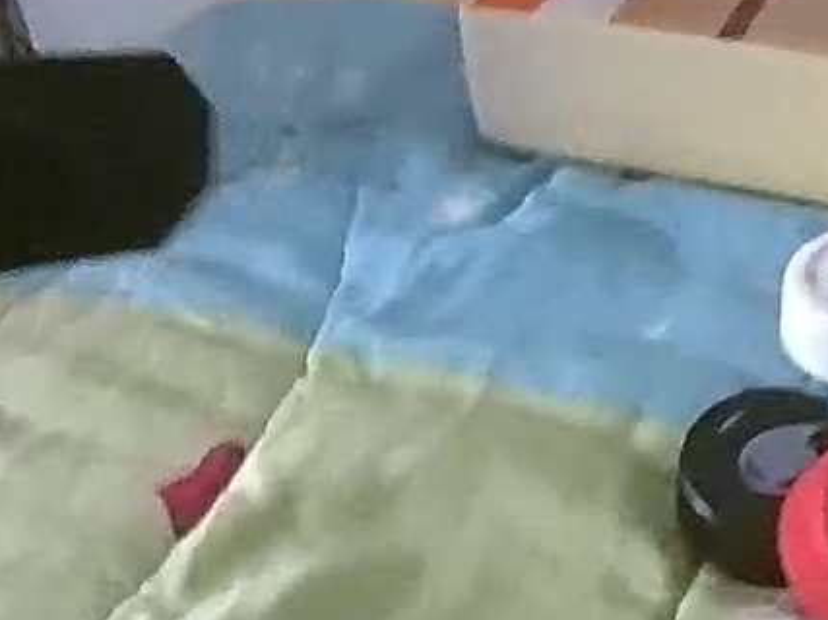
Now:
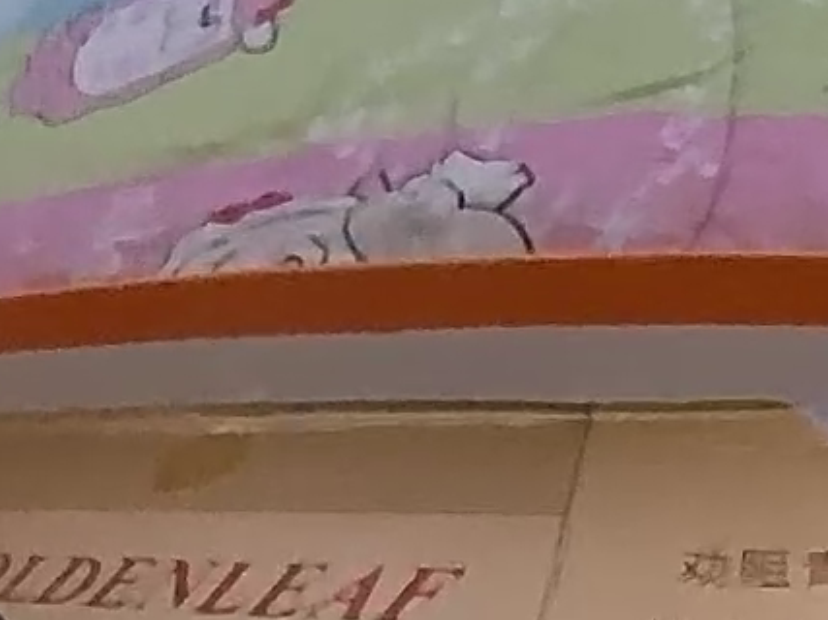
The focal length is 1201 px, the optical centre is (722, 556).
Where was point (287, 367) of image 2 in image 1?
out of view
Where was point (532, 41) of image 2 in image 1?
out of view
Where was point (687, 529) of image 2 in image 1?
out of view
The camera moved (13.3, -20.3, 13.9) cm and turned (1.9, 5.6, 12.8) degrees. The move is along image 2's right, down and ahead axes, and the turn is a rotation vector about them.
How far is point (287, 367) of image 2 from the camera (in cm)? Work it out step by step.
In image 1: out of view, so can't triangulate
Depth: about 20.3 cm
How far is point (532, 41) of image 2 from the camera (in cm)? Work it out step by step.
In image 1: out of view, so can't triangulate
Depth: about 30.2 cm
